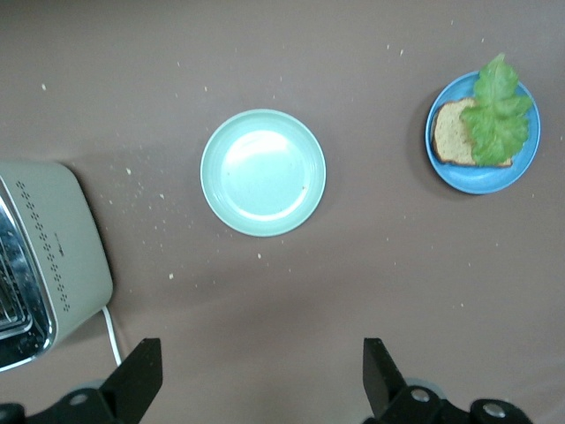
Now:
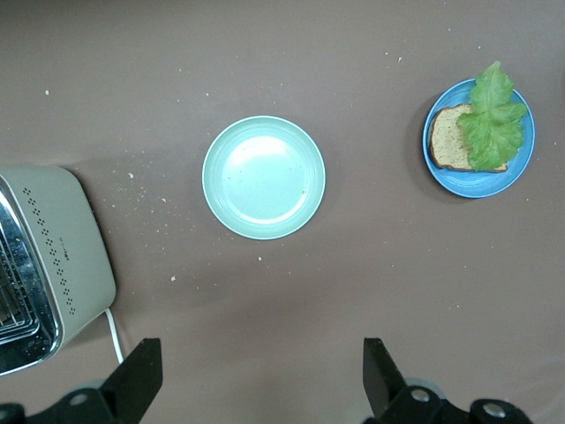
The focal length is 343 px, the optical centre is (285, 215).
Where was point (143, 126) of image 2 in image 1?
[141, 121]
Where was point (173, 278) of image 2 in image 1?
[171, 276]
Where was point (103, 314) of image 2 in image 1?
[100, 311]
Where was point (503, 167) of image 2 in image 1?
[508, 162]
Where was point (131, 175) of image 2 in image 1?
[128, 171]
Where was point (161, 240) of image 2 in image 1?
[159, 237]
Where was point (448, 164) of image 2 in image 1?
[452, 159]
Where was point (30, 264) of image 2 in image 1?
[23, 259]
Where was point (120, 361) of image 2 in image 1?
[118, 361]
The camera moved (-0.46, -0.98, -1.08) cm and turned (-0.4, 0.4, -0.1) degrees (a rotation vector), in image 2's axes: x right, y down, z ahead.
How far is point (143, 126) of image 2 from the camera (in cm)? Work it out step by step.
In image 1: (141, 121)
Lens distortion: small
Without the rotation = (141, 121) rotated by (0.4, -0.4, 0.1) degrees = (138, 118)
Disparity in y = 118 - 126 = -8 px, too small to triangulate
Estimated depth ≈ 54.9 cm
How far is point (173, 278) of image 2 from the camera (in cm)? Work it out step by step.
In image 1: (171, 276)
Lens distortion: small
Without the rotation = (171, 276) rotated by (0.4, -0.4, 0.1) degrees = (168, 273)
Disparity in x = 168 - 173 = -5 px, too small to triangulate
Estimated depth ≈ 58.3 cm
